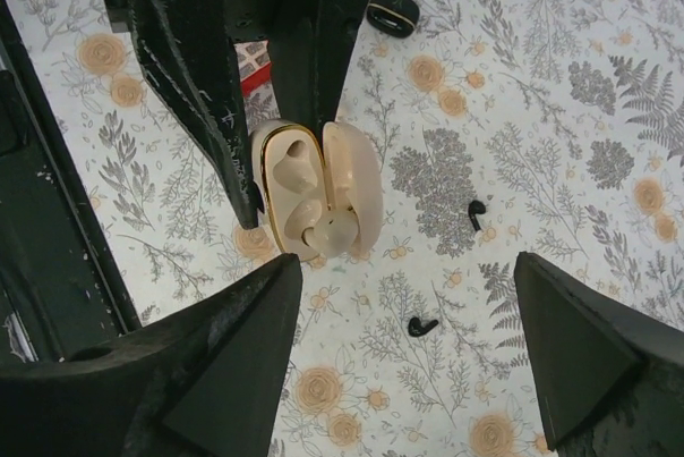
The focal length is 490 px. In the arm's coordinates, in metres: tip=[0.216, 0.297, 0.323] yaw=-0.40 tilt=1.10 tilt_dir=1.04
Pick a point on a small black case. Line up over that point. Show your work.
Small black case: pixel (392, 10)
Going straight down, the gripper lands at: (327, 291)
Gap right in the image ≈ 0.054 m
Gap up in the image ≈ 0.276 m
Image right, in the arm's axes = (cos(yaw), sin(yaw)) = (cos(-0.40), sin(-0.40)) = (0.921, -0.389)
Image up, in the arm's axes = (-sin(yaw), cos(yaw)) = (0.389, 0.921)
Move = gap right × image right + gap up × image up = 0.054 × (0.921, -0.389) + 0.276 × (0.389, 0.921) = (0.157, 0.233) m
Goal = tip + move = (0.216, 0.297) + (0.157, 0.233) = (0.373, 0.530) m
Length of the move = √(0.157² + 0.233²) = 0.281 m
Lined up already (within 0.02 m)? 0.281 ≥ 0.02, so no
